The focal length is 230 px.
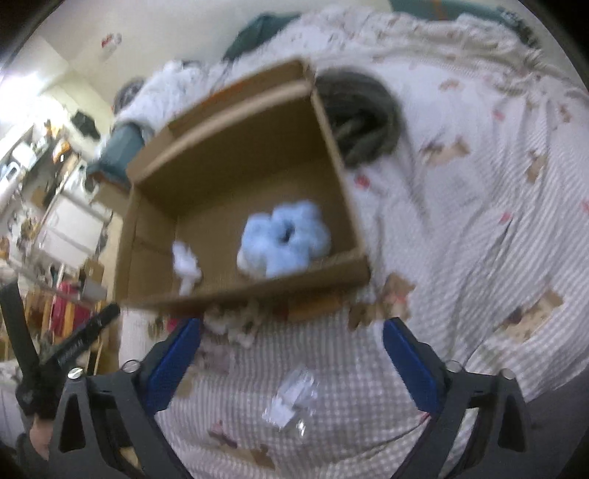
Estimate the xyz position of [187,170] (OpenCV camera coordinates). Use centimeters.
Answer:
(-14.4, -11.6, 27.0)

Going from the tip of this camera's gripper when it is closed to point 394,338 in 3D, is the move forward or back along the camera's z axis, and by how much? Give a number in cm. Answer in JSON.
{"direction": "back", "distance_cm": 3.4}

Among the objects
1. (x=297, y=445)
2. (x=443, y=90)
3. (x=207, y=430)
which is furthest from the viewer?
(x=443, y=90)

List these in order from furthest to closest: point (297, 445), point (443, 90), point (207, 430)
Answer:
point (443, 90) → point (207, 430) → point (297, 445)

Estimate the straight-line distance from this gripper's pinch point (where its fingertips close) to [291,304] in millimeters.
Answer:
93

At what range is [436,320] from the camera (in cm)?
15.7

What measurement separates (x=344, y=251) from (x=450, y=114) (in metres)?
0.274

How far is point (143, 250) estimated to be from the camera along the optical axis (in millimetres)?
275

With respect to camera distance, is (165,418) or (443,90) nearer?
(165,418)

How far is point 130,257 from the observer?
0.249 metres

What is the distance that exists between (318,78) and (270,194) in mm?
212

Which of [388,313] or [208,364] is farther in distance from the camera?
[208,364]

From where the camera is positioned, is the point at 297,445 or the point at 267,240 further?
the point at 267,240

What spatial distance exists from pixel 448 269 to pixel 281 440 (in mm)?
216

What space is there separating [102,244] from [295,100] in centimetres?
278.8

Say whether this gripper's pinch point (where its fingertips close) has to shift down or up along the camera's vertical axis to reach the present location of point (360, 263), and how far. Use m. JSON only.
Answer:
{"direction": "up", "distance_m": 0.031}

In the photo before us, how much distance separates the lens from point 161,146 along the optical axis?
339 mm

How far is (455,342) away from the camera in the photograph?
0.139m

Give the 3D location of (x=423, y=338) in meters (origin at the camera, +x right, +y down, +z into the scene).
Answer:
(0.107, 0.067, 0.154)

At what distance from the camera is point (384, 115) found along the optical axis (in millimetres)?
231

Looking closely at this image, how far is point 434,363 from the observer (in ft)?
0.219

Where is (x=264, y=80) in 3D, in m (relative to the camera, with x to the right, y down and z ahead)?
(-0.049, -0.306, 0.307)

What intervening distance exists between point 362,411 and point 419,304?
102 mm

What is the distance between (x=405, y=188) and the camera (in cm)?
23.8

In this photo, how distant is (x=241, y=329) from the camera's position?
0.224m

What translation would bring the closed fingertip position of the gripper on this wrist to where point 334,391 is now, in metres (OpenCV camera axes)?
(0.033, 0.073, 0.029)

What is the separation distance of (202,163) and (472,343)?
35.4 centimetres
